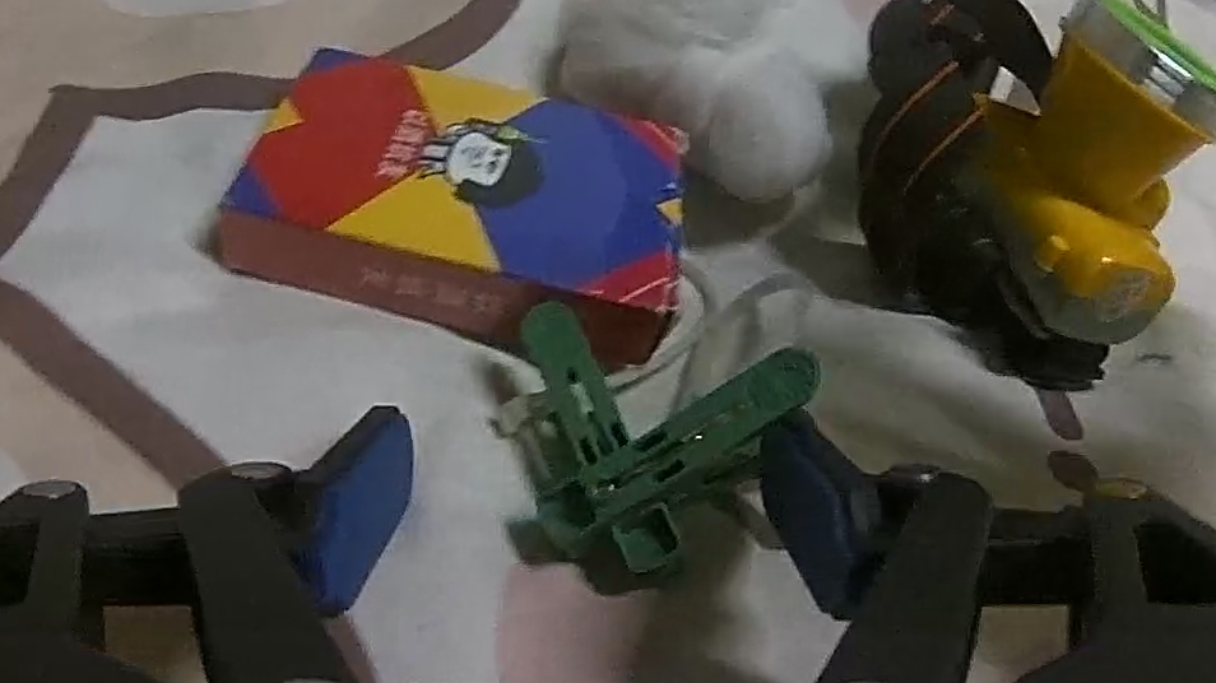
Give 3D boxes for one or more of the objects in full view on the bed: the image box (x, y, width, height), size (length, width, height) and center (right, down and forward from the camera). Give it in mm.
1. colorful card box: [218, 48, 464, 319], [88, 59, 16], [-30, -30, 194] mm

